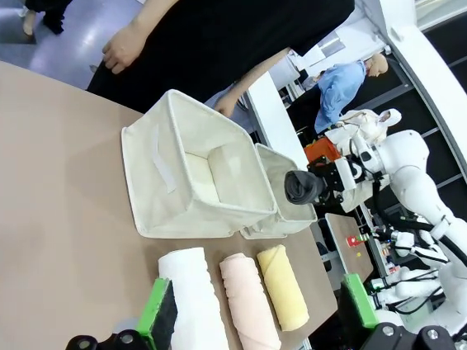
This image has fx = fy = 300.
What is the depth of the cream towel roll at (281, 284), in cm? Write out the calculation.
Physical span ≈ 20.7 cm
Endpoints: (269, 249), (297, 328)
Span in pixels = √((297 − 269)² + (328 − 249)²) = 84 px
Depth = focal length × physical span ÷ span in pixels = 300 × 20.7 ÷ 84 = 73.9 cm
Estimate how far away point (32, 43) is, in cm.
122.5
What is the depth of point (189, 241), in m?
0.560
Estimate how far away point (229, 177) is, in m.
0.700
